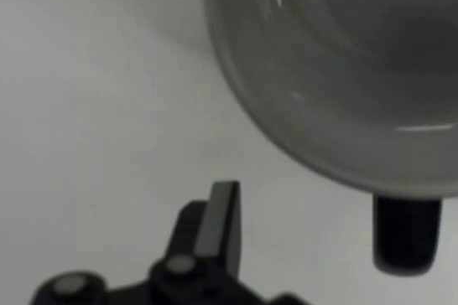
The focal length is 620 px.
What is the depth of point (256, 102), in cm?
13.3
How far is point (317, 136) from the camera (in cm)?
14.2
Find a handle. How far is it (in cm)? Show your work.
Location: (407, 240)
Opposite edges: (372, 234), (437, 239)
Apparent size = sqrt((437 - 372)^2 + (239 - 234)^2) = 65 px
Real size: about 1.8 cm
Distance from the camera = focal length * real size / apparent size = 620 * 1.8 / 65 = 17.2 cm
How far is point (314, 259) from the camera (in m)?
0.256
